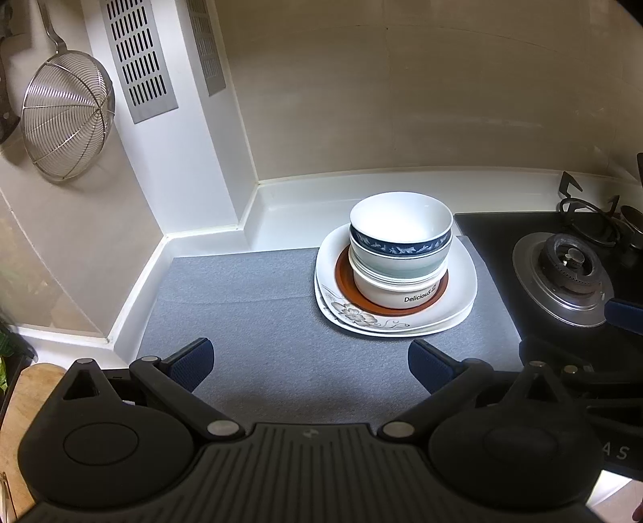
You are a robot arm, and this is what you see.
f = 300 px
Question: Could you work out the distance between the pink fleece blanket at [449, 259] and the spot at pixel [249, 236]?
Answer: I don't see a pink fleece blanket.

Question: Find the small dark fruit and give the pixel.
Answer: I can't see the small dark fruit here.

Question: Is distance camera to the mat at [241, 314] smaller than 28 centimeters? True or false?
Answer: False.

